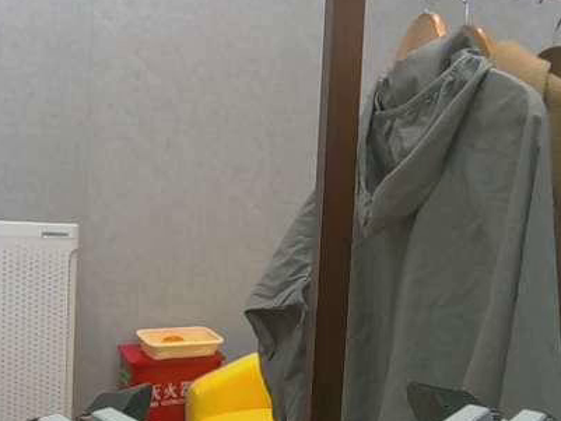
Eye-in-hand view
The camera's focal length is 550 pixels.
camera-to-point column 30, row 168 distance: 1.9 meters
camera-to-point column 175, row 210 distance: 2.1 meters
point column 203, row 389 depth estimate: 1.9 meters
farther object (point column 456, row 115 | point column 42, row 330): point column 42, row 330
true distance point column 141, row 97 to point column 203, row 389: 1.1 meters
distance from point column 456, row 115 to point column 104, row 136: 1.7 meters
point column 104, row 136 depth from viewpoint: 2.0 meters
true distance point column 30, row 168 to point column 175, row 210: 0.5 meters
